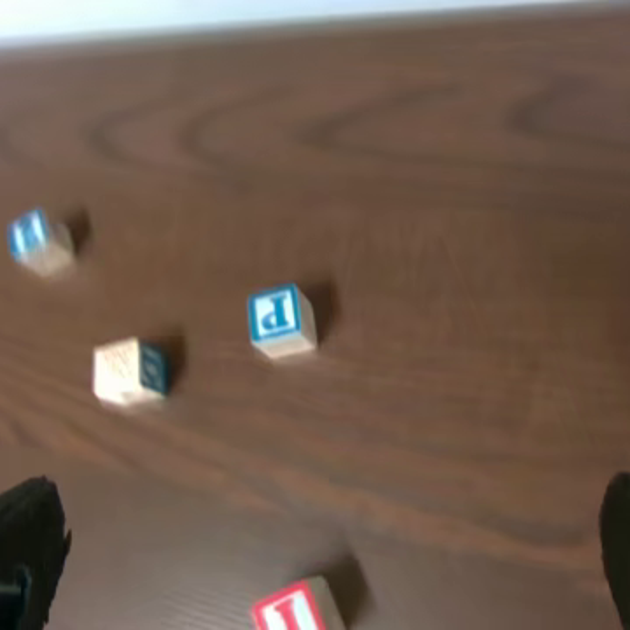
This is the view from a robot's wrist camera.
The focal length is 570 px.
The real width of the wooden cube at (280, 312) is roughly 3.5 cm.
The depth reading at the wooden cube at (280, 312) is 31.4 cm.
